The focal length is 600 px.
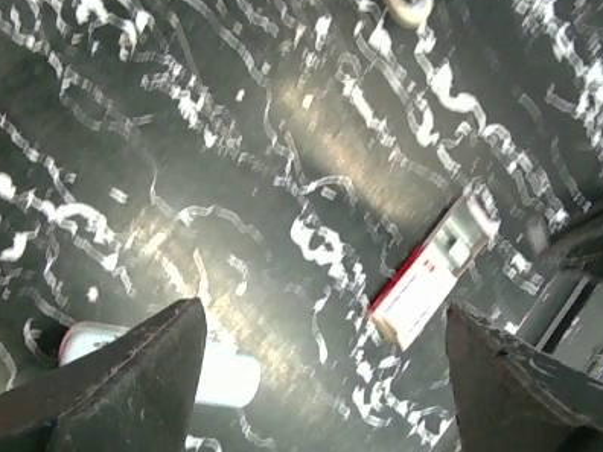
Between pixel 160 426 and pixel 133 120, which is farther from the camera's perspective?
pixel 133 120

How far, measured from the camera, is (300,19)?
415 mm

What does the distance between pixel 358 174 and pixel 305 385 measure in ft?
0.503

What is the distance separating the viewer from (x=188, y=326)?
13.5 centimetres

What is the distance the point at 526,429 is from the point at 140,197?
30.8 centimetres

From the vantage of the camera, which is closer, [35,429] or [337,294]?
[35,429]

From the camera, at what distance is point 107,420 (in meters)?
0.088

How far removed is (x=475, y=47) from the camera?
48.3cm

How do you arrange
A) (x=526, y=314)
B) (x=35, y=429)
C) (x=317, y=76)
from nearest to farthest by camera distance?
(x=35, y=429), (x=317, y=76), (x=526, y=314)

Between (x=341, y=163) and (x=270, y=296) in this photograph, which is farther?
(x=341, y=163)

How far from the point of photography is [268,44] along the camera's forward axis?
404mm

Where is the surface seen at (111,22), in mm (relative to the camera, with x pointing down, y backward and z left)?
(-122, -361, 113)

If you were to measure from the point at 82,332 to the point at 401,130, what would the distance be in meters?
0.264

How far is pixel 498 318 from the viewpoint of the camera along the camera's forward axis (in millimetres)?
479

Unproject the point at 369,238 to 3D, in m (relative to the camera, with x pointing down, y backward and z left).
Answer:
(0.009, -0.430, -0.049)

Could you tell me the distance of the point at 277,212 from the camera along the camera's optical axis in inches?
15.75

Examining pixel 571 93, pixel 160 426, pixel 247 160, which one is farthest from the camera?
pixel 571 93

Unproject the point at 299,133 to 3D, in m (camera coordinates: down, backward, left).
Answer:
(-0.064, -0.410, 0.001)

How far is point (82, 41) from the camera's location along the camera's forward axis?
0.353 metres

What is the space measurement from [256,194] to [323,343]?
0.113 metres

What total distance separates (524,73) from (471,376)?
443mm

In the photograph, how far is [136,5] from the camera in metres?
0.367

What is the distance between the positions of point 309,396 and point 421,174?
185mm
